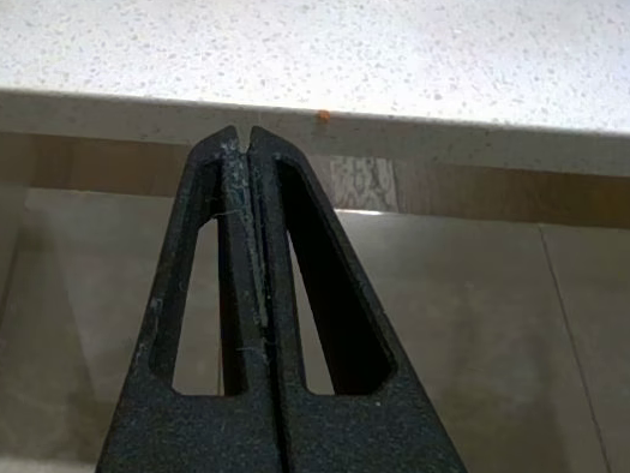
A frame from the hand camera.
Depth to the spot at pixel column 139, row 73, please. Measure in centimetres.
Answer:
45.7 cm
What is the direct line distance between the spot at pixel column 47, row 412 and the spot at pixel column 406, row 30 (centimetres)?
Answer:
91.5 cm
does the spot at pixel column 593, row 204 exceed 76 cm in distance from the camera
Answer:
yes
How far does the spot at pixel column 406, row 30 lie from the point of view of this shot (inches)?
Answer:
20.6 in
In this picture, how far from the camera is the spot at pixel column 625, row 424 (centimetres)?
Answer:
138.1 cm
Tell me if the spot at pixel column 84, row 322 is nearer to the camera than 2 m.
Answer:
yes
